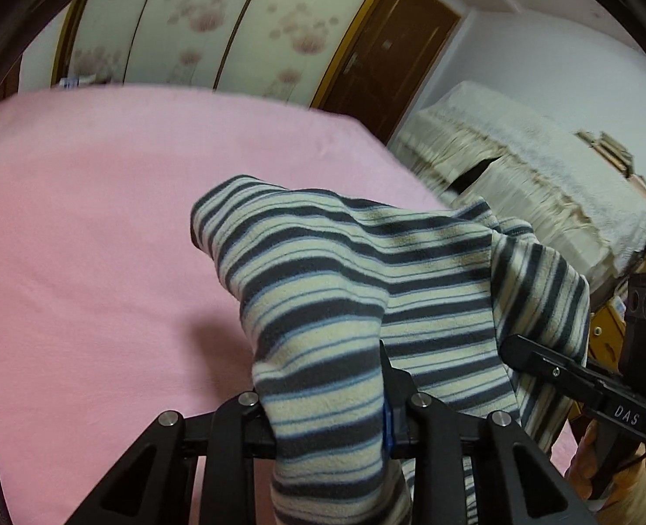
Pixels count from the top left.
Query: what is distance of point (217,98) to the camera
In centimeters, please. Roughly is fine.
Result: 93 cm
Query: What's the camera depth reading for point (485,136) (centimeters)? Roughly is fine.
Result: 120 cm
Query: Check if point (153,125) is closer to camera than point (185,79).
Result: yes
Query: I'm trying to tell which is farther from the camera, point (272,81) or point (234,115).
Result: point (272,81)
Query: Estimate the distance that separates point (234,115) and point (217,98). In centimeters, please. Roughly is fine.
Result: 26 cm
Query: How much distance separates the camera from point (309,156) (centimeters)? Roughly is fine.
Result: 73 cm
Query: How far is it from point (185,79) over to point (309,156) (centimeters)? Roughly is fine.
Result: 140 cm
